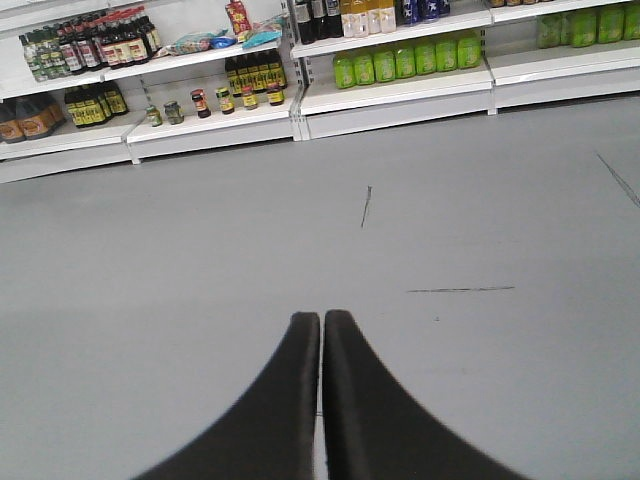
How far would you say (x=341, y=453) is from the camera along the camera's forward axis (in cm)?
7.8

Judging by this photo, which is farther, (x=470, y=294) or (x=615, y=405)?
(x=470, y=294)

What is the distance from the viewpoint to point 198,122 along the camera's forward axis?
2563mm

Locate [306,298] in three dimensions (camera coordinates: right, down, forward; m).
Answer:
(-0.035, 0.222, 1.497)

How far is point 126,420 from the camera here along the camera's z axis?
4.118 feet

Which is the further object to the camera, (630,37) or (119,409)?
(630,37)

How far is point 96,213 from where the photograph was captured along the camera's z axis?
7.453 feet

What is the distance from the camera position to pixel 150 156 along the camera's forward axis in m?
2.696

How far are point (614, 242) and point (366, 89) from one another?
1.387 m

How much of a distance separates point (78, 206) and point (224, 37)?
3.506 ft

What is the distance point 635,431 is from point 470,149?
129.8cm

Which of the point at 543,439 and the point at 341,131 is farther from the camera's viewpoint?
the point at 341,131

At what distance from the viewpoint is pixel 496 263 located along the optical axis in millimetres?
1456

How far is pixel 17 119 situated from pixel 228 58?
1.258 metres

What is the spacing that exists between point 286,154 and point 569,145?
1.213 metres

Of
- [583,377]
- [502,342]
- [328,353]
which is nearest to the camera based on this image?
[328,353]

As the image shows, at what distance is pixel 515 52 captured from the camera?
2.447 meters

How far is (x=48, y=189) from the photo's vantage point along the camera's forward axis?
8.609 feet

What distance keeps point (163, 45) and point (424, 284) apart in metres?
2.066

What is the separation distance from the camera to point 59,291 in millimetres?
1806

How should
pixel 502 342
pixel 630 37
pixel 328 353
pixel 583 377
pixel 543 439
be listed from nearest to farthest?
pixel 328 353 < pixel 543 439 < pixel 583 377 < pixel 502 342 < pixel 630 37

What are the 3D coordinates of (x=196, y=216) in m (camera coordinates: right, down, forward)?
(-0.505, -0.037, 2.055)

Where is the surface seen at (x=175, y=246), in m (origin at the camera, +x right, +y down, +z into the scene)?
(-0.545, 0.080, 1.896)
